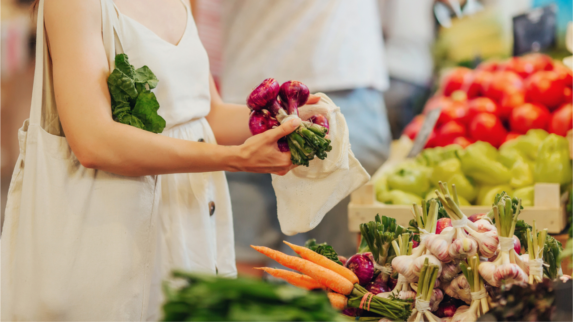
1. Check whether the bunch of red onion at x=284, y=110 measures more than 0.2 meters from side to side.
No.
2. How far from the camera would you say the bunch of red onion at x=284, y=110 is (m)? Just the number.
1.171
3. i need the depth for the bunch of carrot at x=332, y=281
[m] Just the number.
1.051
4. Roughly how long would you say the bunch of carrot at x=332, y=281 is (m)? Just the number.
0.287
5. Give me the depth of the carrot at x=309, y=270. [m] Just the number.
1.092
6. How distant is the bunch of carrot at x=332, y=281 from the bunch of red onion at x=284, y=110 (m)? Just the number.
0.323
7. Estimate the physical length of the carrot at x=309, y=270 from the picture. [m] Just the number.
0.187
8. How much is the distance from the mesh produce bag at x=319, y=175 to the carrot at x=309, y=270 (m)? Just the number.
0.192
